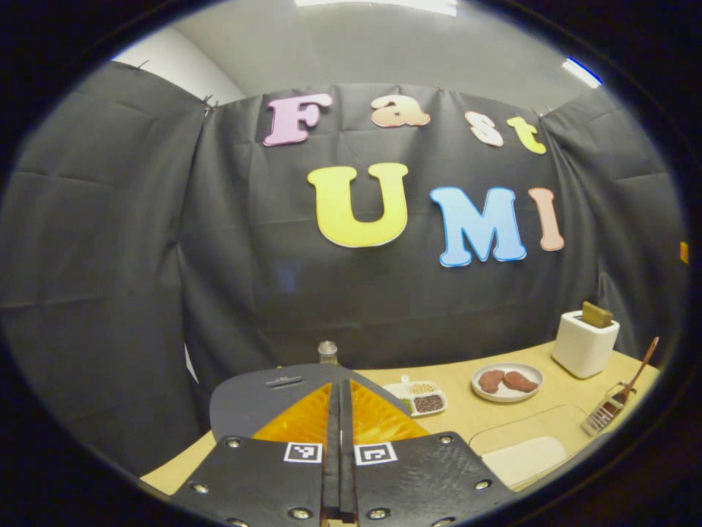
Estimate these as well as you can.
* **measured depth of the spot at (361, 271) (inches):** 27.8
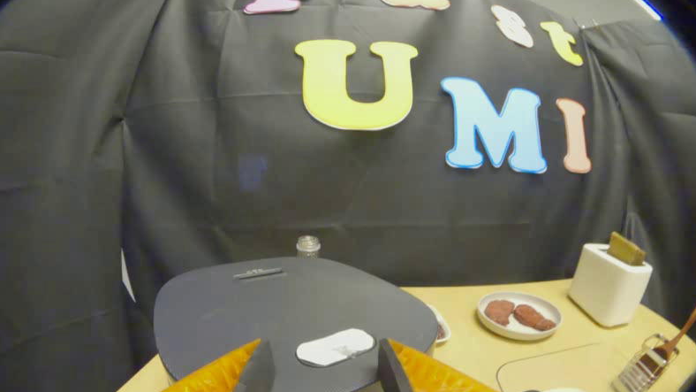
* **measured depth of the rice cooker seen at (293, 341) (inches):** 6.8
